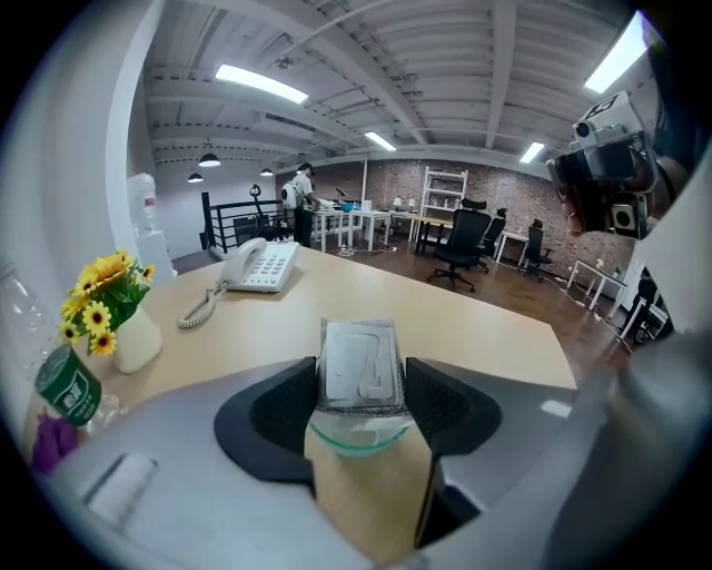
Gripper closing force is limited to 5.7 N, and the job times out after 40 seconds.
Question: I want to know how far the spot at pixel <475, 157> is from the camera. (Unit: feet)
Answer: about 10.6 ft

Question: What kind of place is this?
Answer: An open office with brick walls

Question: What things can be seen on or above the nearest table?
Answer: A corded phone, flowers in a vase, a green-labelled bottle, a packet, a clear glass dish and a purple item

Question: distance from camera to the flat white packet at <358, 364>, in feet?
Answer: about 0.3 ft

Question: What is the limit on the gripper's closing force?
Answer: The closing force is limited to 5.7 N.

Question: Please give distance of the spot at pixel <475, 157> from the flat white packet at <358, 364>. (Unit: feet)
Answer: about 17.9 ft

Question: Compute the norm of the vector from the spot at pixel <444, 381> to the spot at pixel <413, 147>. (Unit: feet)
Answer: about 17.9 ft

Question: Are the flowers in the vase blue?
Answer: No, they are yellow.

